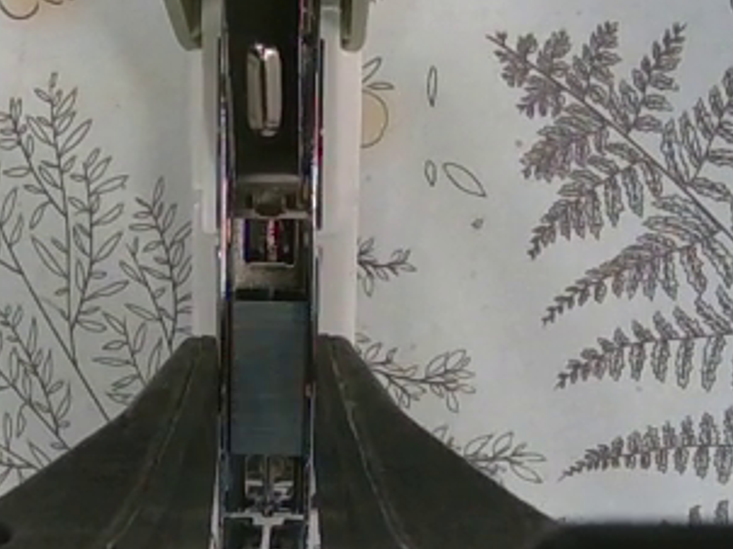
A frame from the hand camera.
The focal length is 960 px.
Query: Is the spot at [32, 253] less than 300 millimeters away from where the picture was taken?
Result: Yes.
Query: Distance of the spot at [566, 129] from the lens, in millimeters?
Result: Its depth is about 175 millimeters.
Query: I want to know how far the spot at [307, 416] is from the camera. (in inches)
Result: 6.2 inches or so.
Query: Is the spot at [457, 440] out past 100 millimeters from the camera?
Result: Yes.
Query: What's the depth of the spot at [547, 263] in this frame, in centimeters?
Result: It's about 18.0 centimeters away.
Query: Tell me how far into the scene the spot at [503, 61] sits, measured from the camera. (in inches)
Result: Somewhere near 6.8 inches.
